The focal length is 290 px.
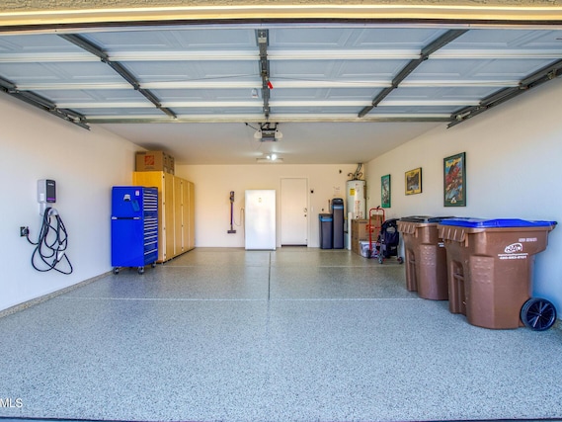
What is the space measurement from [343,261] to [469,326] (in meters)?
3.54

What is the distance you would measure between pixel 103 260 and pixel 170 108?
2930 millimetres

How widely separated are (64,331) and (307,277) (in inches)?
131

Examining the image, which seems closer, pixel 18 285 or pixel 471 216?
pixel 18 285

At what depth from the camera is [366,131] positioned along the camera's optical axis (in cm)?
503

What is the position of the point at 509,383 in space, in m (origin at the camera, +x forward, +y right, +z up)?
(1.91, 1.45, -1.10)

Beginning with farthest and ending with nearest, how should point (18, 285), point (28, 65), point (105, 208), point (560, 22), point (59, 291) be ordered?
point (105, 208) > point (59, 291) > point (18, 285) > point (28, 65) > point (560, 22)

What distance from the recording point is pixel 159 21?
156 cm

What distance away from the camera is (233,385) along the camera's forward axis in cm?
183

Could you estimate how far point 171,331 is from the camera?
8.67ft

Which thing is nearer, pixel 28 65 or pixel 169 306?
pixel 28 65

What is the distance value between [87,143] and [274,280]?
3.61 m

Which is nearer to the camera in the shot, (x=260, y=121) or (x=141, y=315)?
(x=141, y=315)

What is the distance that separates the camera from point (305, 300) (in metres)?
3.59

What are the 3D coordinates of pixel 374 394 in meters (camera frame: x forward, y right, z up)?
(1.77, 0.56, -1.11)

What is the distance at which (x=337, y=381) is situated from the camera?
1894mm

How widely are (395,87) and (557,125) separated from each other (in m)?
1.49

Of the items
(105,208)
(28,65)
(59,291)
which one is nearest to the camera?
(28,65)

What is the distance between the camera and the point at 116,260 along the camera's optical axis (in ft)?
16.2

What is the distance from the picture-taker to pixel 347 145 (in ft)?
20.0

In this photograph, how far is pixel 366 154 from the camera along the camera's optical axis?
713 cm

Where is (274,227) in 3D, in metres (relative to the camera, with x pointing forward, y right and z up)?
(8.08, -0.21, -0.47)

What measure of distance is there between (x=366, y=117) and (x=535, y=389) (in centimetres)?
330
